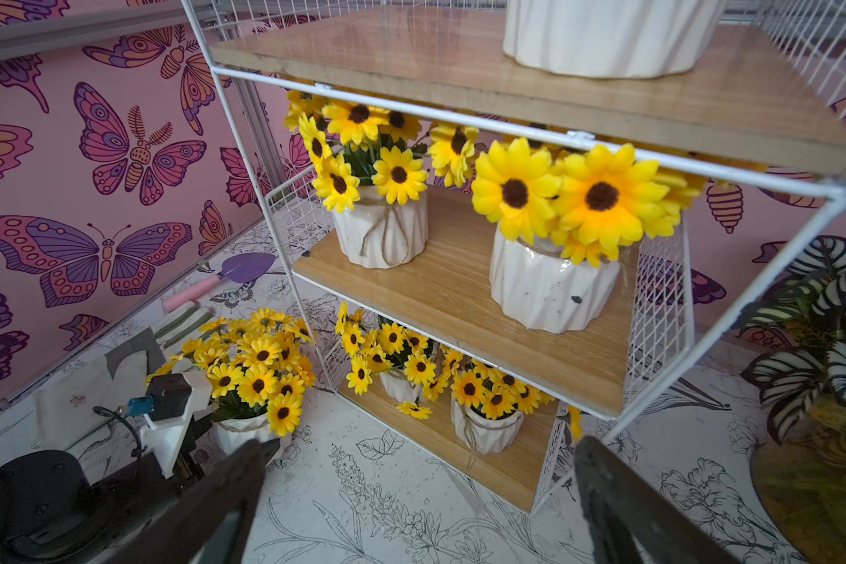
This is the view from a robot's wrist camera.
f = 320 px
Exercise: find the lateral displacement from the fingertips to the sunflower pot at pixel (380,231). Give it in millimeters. left: 34
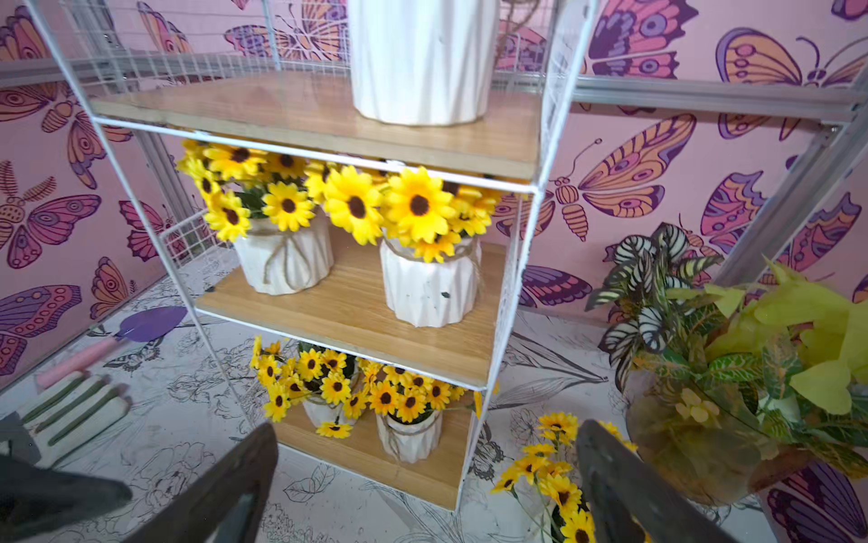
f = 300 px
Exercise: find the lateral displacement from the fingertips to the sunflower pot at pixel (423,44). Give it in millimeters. left: 3
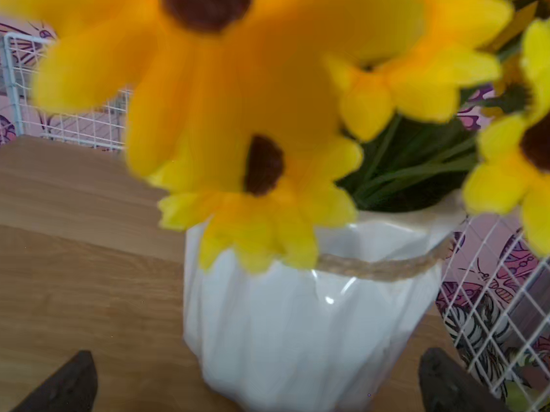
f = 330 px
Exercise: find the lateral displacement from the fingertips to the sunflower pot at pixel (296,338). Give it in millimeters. right: 10
